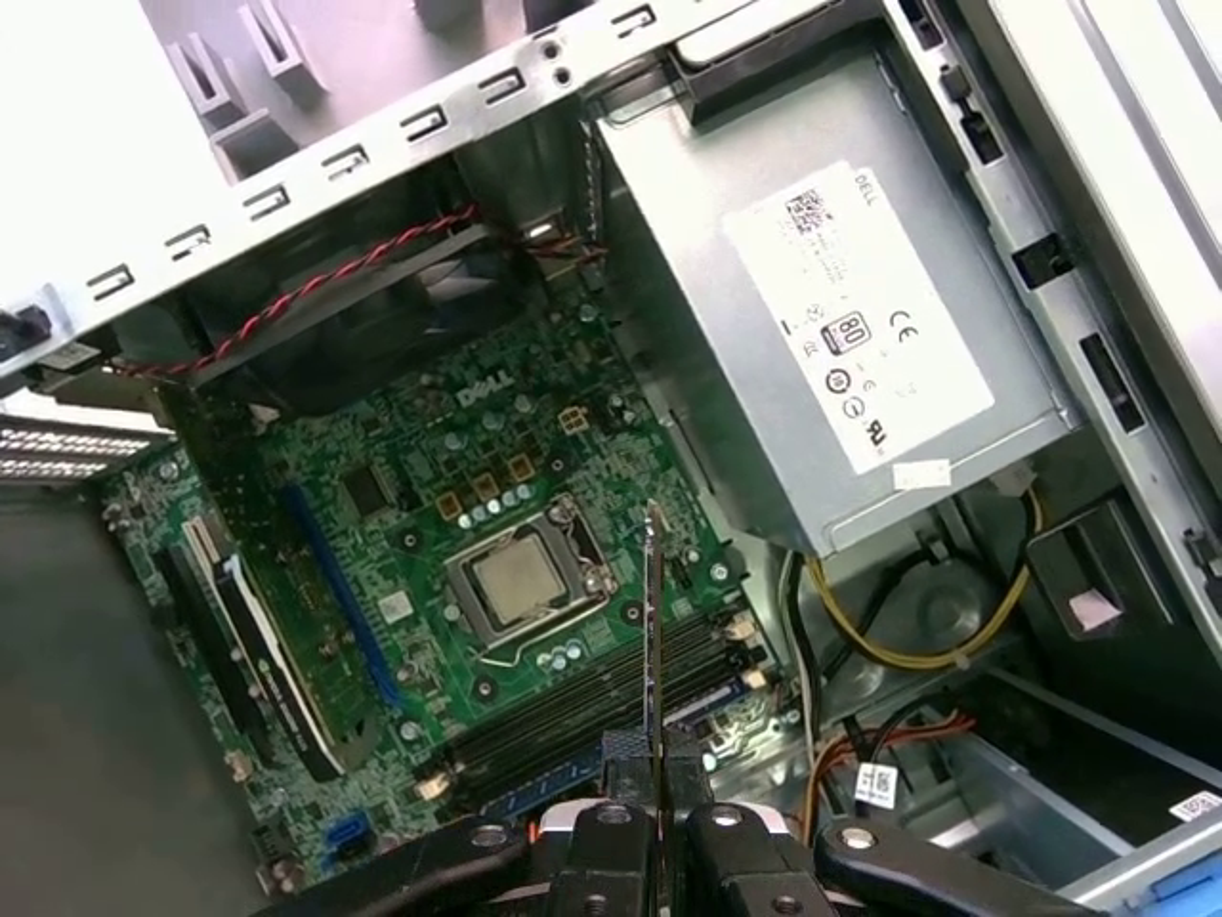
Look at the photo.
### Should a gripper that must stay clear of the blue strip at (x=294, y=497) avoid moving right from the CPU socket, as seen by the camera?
no

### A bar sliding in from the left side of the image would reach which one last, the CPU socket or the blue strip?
the CPU socket

